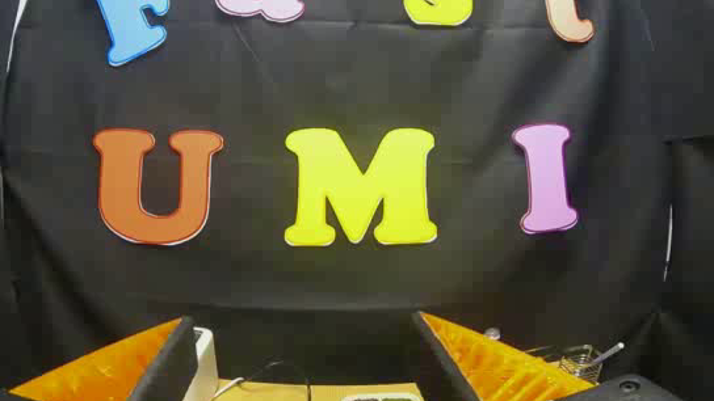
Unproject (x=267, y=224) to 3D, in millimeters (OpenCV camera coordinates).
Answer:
(-194, 63, 899)

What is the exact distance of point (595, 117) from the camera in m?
0.955

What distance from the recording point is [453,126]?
952mm

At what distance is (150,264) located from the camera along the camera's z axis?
33.76 inches

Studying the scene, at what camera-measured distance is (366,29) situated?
90.5cm

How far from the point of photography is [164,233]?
866 mm

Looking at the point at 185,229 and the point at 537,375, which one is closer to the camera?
the point at 537,375

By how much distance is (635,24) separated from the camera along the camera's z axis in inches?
36.17

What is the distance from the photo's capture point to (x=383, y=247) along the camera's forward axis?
36.67 inches

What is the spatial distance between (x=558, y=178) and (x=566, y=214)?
0.336 feet

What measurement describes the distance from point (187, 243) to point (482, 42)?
887 millimetres

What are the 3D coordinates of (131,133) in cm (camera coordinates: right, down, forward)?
(-51.3, -16.3, 84.7)

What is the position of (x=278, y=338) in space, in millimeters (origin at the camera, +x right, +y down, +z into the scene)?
(-167, 361, 895)

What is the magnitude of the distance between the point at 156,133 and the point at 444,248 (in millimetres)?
725

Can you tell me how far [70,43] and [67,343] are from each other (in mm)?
883

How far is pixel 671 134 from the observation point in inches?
34.90

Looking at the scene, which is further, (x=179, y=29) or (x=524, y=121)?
(x=524, y=121)

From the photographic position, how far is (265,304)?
892 millimetres

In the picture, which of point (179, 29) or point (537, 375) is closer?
point (537, 375)

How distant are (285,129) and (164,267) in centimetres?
45.2

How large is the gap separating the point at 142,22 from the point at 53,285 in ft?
2.562
